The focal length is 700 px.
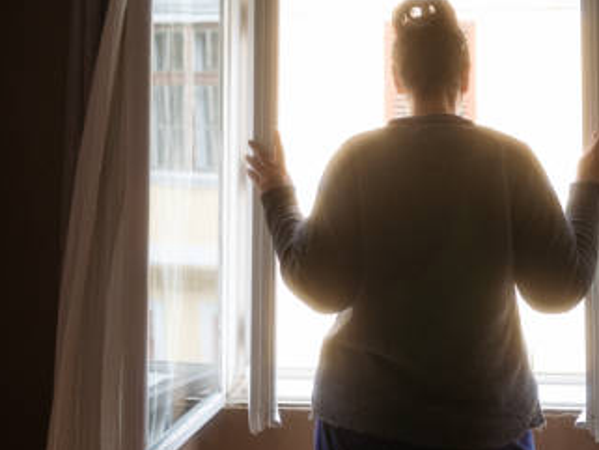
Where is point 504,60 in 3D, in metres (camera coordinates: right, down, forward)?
(0.75, -0.60, 2.48)

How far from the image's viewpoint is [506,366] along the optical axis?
45.6 inches

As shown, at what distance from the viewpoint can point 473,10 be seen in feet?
7.89

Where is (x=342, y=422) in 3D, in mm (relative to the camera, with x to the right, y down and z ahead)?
(74, 332, 1173)

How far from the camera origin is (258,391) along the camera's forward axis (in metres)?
1.66

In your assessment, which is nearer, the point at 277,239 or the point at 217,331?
the point at 277,239

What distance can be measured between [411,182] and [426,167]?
0.12ft

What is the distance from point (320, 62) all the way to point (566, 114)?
0.88 m

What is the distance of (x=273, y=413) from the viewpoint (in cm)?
169

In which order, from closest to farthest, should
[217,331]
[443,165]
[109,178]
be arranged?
1. [443,165]
2. [109,178]
3. [217,331]

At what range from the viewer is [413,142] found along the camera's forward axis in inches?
45.8

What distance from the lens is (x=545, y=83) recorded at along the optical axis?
7.99ft

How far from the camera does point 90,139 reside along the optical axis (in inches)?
58.7

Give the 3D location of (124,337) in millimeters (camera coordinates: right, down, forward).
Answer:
(-335, 217, 1409)

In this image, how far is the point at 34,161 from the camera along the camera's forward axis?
6.03ft

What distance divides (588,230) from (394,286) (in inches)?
16.2

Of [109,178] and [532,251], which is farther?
[109,178]

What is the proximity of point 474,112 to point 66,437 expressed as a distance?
190 cm

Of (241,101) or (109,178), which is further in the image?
(241,101)

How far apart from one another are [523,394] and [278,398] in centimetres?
88

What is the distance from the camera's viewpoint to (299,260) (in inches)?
46.9

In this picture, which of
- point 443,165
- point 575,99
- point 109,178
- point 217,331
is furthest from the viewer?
point 575,99

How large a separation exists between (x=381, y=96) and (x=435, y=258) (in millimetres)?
1650
